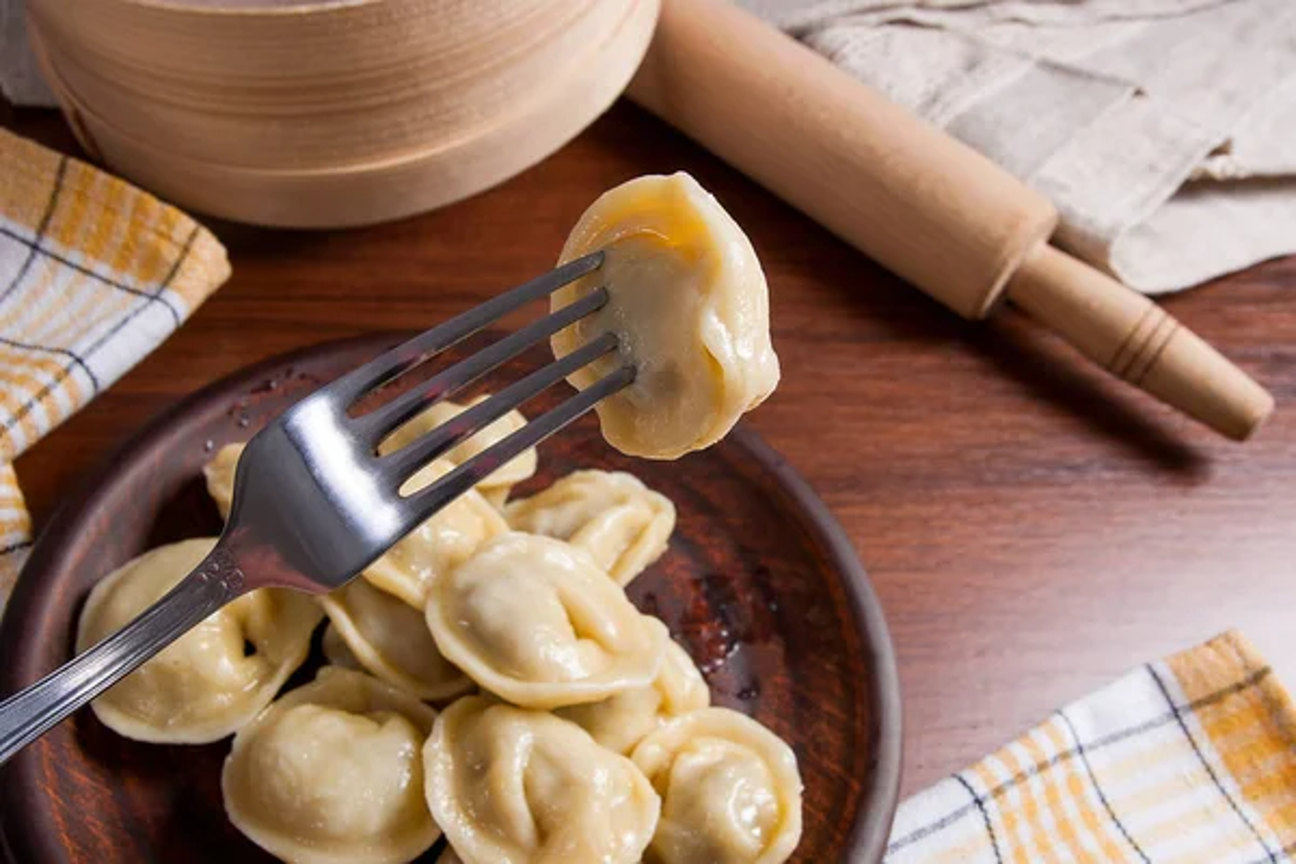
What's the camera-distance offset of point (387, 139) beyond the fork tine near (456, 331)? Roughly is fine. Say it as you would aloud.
one hundred seven millimetres

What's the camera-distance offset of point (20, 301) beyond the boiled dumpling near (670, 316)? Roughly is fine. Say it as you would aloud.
one hundred twenty-one millimetres

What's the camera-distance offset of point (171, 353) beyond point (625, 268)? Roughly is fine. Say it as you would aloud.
one hundred twenty-six millimetres

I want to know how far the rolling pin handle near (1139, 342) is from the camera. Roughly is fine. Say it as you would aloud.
four hundred eighty millimetres

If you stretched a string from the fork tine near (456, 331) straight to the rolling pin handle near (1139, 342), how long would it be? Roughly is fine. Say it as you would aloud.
one hundred ninety millimetres

